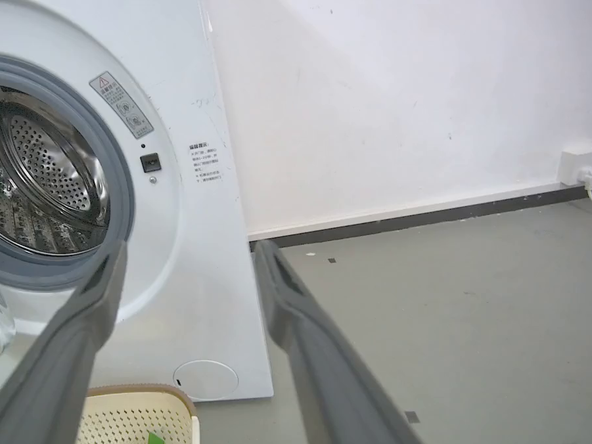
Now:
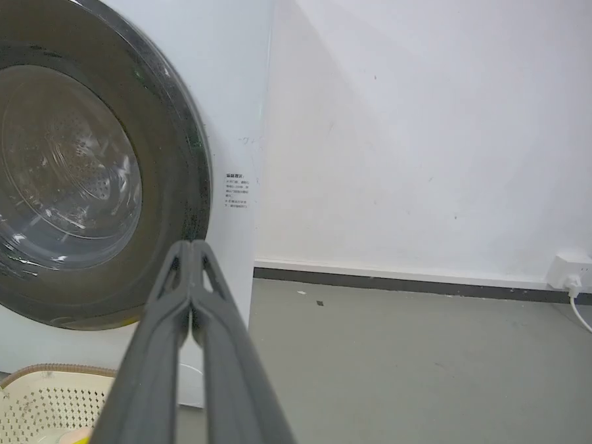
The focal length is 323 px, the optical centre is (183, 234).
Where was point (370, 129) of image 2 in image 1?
[339, 68]
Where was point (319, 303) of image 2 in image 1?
[332, 261]
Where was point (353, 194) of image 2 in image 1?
[339, 140]
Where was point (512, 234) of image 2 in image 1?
[512, 140]
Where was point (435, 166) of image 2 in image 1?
[416, 90]
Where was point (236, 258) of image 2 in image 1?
[222, 236]
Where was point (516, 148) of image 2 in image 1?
[494, 49]
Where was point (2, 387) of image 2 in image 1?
hidden
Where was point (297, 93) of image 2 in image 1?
[255, 51]
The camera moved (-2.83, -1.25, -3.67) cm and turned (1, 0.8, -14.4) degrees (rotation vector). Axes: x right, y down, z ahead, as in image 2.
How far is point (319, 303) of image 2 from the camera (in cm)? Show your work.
Match in image 1: (332, 261)
Lens distortion: small
Corrected for the turn = (332, 261) rotated by (-1, -0.8, 14.4) degrees = (315, 302)
Shift in x = 315 - 319 = -4 px, too small to triangulate
Estimated depth ≈ 94.7 cm
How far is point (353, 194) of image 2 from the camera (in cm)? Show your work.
Match in image 1: (339, 140)
Lens distortion: small
Corrected for the turn = (339, 140) rotated by (-1, -0.8, 14.4) degrees = (350, 187)
Shift in y = 187 - 194 = -7 px, too small to triangulate
Estimated depth ≈ 88.6 cm
